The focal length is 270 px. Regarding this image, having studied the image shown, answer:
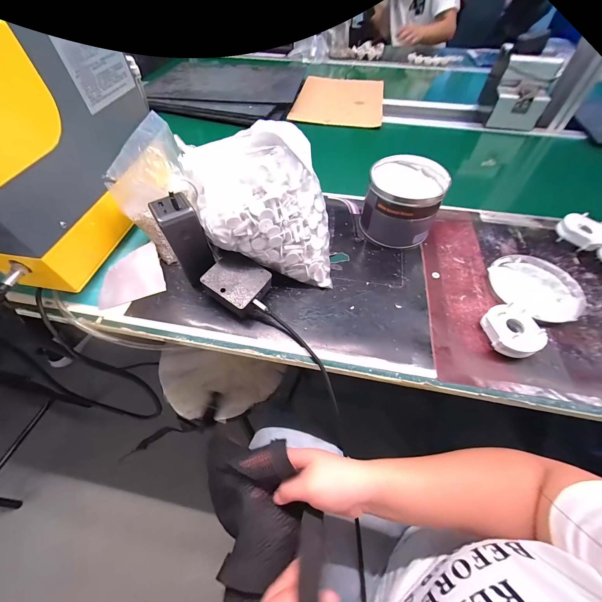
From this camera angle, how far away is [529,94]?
730mm

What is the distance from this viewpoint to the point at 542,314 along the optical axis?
406 millimetres

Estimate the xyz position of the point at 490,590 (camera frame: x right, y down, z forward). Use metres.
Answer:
(0.135, 0.206, 0.193)

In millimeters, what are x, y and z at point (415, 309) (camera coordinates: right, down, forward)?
(174, 13, 411)

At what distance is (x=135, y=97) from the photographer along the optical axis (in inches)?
18.16

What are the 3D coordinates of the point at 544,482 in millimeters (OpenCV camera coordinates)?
(227, 169, 253)

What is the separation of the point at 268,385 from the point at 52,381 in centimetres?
70.5

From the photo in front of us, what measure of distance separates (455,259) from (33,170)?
0.61 meters

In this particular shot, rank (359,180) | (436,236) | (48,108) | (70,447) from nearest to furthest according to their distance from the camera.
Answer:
(48,108), (436,236), (359,180), (70,447)

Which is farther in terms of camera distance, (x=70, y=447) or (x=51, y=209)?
(x=70, y=447)

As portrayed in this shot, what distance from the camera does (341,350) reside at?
1.234 ft

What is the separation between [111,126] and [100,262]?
0.21m

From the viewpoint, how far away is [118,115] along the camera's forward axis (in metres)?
0.44

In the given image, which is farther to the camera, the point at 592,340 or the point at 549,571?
the point at 592,340

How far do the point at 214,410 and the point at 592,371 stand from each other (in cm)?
63.6

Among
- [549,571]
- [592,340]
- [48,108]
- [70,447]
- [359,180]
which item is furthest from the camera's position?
[70,447]

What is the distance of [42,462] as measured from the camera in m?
0.86

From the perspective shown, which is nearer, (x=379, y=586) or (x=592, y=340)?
(x=379, y=586)

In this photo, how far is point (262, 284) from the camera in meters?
0.39

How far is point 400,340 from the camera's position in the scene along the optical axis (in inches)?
14.97

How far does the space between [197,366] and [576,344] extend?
2.309 feet

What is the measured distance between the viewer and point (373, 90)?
922 mm

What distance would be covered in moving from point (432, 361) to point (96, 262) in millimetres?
524
